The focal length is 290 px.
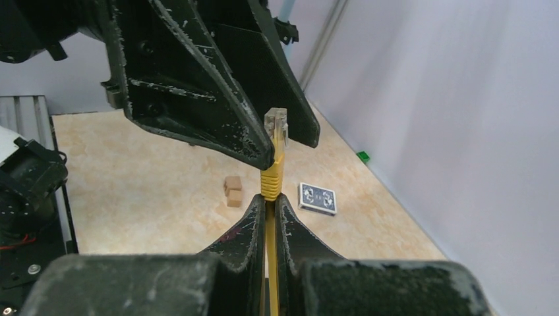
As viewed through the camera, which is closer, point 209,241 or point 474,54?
point 209,241

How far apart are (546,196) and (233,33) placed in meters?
0.684

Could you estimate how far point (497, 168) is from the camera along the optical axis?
23.71 inches

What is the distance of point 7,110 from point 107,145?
192 mm

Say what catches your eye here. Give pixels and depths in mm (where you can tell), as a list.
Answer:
- plug (276, 126): 129 mm
- yellow cable (271, 179)
- playing card (317, 197): 656 mm

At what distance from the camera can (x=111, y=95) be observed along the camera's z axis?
0.473ft

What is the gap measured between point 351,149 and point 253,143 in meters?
0.802

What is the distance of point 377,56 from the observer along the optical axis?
2.555 ft

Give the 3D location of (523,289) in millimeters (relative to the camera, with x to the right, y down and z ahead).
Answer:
(522, 277, 603)

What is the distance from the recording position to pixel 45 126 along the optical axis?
0.554 metres

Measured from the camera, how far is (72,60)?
58.0cm

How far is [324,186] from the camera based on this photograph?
716 millimetres

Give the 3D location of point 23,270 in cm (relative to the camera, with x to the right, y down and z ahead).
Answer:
(-35.2, 15.2, 38.7)

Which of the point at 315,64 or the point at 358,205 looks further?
the point at 315,64

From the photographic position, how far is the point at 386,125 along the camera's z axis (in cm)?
79.8

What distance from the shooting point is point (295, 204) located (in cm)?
64.5

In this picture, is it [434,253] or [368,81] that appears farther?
[368,81]

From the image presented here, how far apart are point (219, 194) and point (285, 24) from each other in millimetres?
351
